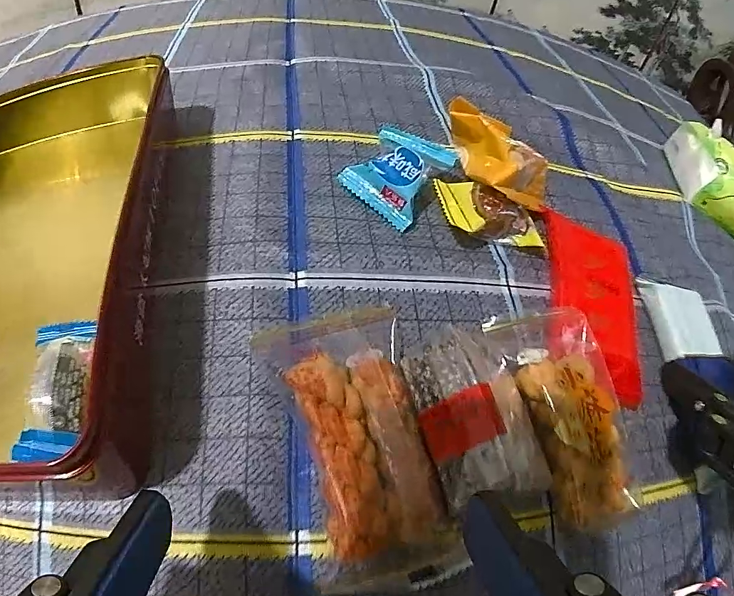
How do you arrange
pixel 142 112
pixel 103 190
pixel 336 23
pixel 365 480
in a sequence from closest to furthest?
pixel 365 480 → pixel 103 190 → pixel 142 112 → pixel 336 23

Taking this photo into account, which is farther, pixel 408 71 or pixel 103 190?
pixel 408 71

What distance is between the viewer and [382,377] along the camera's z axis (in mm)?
146

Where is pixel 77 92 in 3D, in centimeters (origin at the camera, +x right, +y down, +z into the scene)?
(-17.2, -14.1, 21.1)

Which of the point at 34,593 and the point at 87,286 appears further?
the point at 87,286

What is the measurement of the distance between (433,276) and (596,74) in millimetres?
459

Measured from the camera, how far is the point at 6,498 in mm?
116

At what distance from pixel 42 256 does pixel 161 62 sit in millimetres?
126

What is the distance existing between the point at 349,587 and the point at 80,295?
6.73 inches

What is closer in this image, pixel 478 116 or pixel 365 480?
pixel 365 480

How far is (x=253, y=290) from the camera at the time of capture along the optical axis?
0.604ft

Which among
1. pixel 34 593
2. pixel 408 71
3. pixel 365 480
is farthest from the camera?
pixel 408 71

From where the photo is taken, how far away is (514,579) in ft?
0.24

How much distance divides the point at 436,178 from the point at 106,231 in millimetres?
174

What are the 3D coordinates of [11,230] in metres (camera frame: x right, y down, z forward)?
(-0.198, -0.050, 0.189)

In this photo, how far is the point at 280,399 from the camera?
159 mm

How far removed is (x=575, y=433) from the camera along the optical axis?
5.85 inches

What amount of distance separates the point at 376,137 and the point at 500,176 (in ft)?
0.28

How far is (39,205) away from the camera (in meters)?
0.20

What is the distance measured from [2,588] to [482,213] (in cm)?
26.9

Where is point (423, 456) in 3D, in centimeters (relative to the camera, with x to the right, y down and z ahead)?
(1.9, 5.2, 13.7)

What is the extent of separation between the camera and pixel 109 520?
0.12 m

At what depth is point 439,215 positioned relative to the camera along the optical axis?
0.23 m
